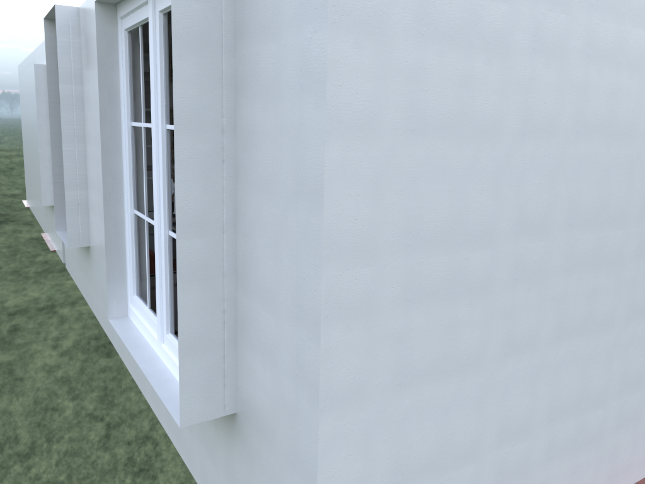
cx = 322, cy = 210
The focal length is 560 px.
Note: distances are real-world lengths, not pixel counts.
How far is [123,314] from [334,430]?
222 centimetres

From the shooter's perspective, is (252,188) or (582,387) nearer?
(252,188)

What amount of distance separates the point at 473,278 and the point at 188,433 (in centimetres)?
196

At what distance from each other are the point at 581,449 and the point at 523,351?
32.1 inches

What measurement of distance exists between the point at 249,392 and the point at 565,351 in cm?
148

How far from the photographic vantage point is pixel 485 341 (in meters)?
2.30

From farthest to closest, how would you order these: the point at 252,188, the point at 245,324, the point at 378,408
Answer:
1. the point at 245,324
2. the point at 252,188
3. the point at 378,408

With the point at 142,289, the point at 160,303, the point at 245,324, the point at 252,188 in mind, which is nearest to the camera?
the point at 252,188

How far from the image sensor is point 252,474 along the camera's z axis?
2.42 m

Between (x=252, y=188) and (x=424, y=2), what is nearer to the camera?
(x=424, y=2)

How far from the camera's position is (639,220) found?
9.13 feet

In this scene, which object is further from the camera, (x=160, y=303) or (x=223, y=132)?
(x=160, y=303)

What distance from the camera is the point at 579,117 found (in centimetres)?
241

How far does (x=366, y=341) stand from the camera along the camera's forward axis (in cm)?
196

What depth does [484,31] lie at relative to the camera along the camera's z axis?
2.03 meters

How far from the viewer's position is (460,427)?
230 cm

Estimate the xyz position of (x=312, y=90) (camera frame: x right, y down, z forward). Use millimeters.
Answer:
(-33, -386, 1791)

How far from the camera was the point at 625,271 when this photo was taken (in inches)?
110

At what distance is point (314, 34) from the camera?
5.76ft

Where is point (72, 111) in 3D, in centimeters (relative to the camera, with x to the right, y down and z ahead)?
(-241, -96, 538)

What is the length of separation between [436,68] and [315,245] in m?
0.75

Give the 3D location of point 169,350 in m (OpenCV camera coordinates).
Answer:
(-0.82, 0.74, 2.97)

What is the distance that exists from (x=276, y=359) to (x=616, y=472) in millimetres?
2172
